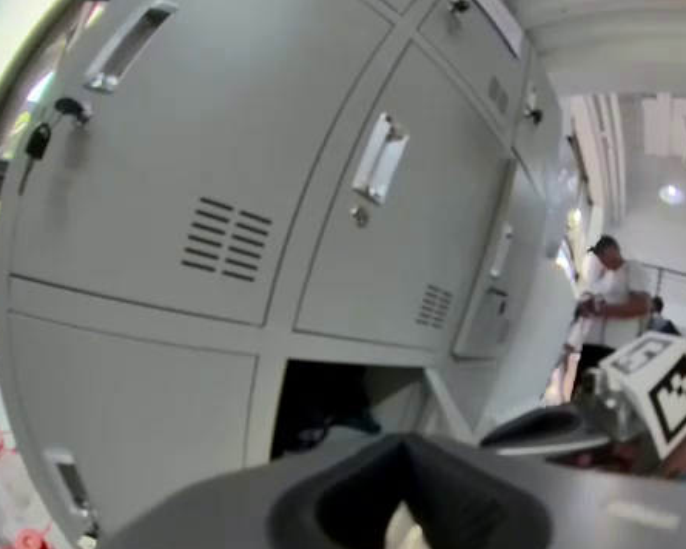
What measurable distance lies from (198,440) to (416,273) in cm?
33.8

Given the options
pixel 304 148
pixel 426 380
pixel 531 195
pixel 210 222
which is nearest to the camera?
pixel 210 222

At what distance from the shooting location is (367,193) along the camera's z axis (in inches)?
10.48

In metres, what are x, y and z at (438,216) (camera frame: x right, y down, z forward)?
(0.135, -0.088, 0.320)

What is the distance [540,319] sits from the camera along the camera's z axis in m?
0.50

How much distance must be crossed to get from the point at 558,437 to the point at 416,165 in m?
0.34

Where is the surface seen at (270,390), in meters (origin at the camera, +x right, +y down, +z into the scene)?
(-0.085, 0.125, 0.239)

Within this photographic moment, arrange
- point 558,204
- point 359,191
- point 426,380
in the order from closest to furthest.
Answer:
point 359,191 < point 426,380 < point 558,204

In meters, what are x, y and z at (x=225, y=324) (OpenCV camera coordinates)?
(-0.113, 0.044, 0.215)

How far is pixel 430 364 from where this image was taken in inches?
13.97

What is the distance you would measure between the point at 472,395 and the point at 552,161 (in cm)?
73.1

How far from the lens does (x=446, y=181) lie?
31.8 centimetres

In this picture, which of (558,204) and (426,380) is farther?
(558,204)

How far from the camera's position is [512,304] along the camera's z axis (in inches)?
18.33

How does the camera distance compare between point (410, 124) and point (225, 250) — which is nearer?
point (225, 250)

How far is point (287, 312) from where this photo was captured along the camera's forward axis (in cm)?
24.2

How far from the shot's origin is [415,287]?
31.7 centimetres

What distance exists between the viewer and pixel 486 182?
36.3cm

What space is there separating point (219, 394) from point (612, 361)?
0.39 metres

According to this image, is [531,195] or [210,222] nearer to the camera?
[210,222]

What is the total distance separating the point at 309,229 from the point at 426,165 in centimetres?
18.5

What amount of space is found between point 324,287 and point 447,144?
277 mm

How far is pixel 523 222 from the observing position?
43.8cm
